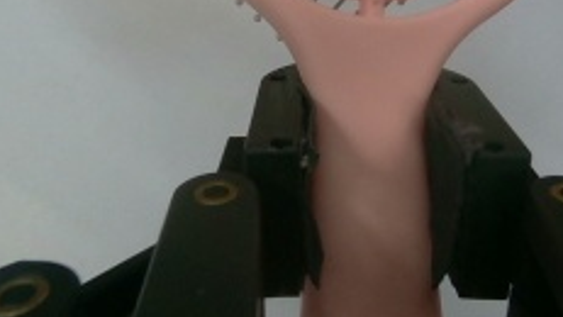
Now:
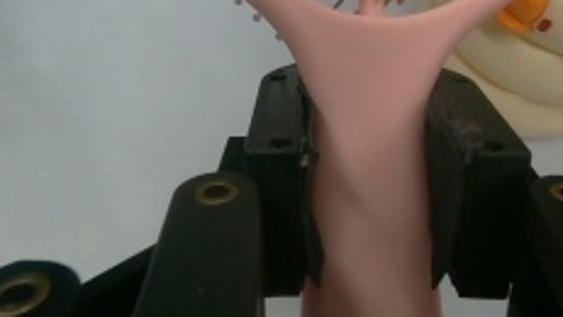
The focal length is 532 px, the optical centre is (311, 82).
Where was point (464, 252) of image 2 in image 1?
on the gripper
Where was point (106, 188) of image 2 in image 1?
out of view
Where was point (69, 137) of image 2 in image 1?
out of view
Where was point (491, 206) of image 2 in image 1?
on the gripper
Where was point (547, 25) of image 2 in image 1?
out of view
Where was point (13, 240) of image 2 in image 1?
out of view
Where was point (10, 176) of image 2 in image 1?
out of view
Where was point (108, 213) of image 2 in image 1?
out of view
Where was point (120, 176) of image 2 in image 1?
out of view
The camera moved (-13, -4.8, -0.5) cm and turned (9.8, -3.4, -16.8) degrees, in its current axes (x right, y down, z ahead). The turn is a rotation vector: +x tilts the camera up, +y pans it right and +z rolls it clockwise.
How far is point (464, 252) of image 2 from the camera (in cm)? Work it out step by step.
In image 1: it moves with the camera, so can't triangulate
Depth by eye ≈ 6.7 cm
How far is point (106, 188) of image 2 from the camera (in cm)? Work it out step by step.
In image 1: out of view, so can't triangulate
Depth by eye ≈ 22.0 cm
